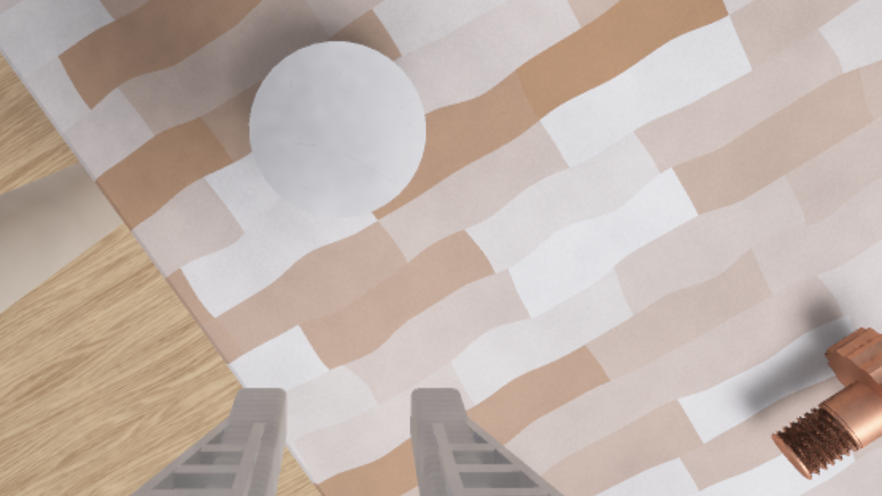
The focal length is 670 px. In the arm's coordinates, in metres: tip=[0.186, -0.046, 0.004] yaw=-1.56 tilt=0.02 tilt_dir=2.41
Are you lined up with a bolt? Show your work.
Bolt: pixel (841, 412)
Going straight down, the gripper lands at: (354, 262)
Error right in the picture ≈ 0.147 m
Error up in the picture ≈ -0.038 m
Picture right, in the arm's axes = (cos(yaw), sin(yaw)) = (cos(-1.56), sin(-1.56)) = (0.011, -1.000)
Picture up, in the arm's axes = (-sin(yaw), cos(yaw)) = (1.000, 0.011)
Move = error right × picture right + error up × picture up = 0.147 × (0.011, -1.000) + (-0.038) × (1.000, 0.011) = (-0.036, -0.147) m
Goal = tip + move = (0.186, -0.046) + (-0.036, -0.147) = (0.150, -0.193) m
Length of the move = √((-0.036)² + (-0.147)²) = 0.151 m
Lined up (within 0.02 m)? 0.151 ≥ 0.02, so no
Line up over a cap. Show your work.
Cap: pixel (337, 129)
Going straight down, the gripper lands at: (354, 262)
Error right in the picture ≈ -0.005 m
Error up in the picture ≈ 0.044 m
Picture right, in the arm's axes = (cos(yaw), sin(yaw)) = (cos(-1.56), sin(-1.56)) = (0.011, -1.000)
Picture up, in the arm's axes = (-sin(yaw), cos(yaw)) = (1.000, 0.011)
Move = error right × picture right + error up × picture up = -0.005 × (0.011, -1.000) + 0.044 × (1.000, 0.011) = (0.044, 0.005) m
Goal = tip + move = (0.186, -0.046) + (0.044, 0.005) = (0.230, -0.041) m
Length of the move = √(0.044² + 0.005²) = 0.044 m
Already lined up (within 0.02 m)? 0.044 ≥ 0.02, so no
